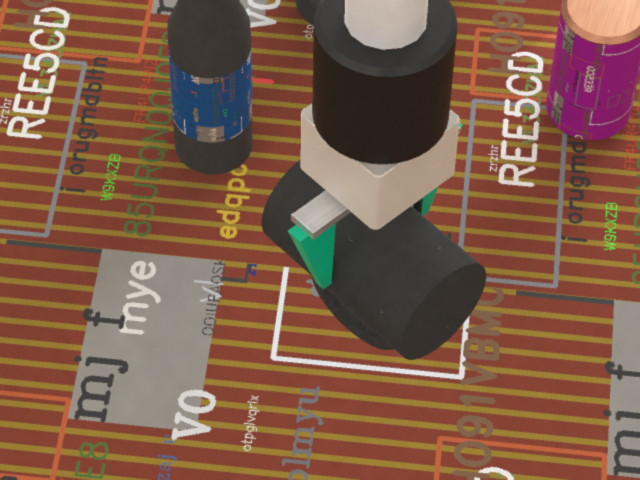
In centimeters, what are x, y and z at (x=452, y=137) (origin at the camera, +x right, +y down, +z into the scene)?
(6.8, -5.2, 113.3)

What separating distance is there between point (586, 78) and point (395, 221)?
0.498 meters

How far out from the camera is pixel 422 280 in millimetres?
1169

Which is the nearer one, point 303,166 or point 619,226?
point 303,166

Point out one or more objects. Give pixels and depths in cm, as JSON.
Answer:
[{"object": "mug", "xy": [385, 273], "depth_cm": 117.7}]

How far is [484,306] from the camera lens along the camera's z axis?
162.3 cm

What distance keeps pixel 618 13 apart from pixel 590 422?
30.2 cm

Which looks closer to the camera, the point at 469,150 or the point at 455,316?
the point at 455,316

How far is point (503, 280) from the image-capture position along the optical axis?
1636 millimetres

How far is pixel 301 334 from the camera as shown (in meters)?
1.607

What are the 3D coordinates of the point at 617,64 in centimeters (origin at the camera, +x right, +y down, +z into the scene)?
(21.9, -12.9, 163.5)

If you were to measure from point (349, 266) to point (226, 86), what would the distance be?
0.444 m

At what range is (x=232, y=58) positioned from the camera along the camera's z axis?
62.42 inches

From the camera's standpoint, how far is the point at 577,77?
165.4cm

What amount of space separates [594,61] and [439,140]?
0.533 metres

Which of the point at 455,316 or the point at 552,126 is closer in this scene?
the point at 455,316

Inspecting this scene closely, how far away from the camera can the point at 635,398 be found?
5.182 feet

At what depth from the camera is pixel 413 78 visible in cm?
105.8
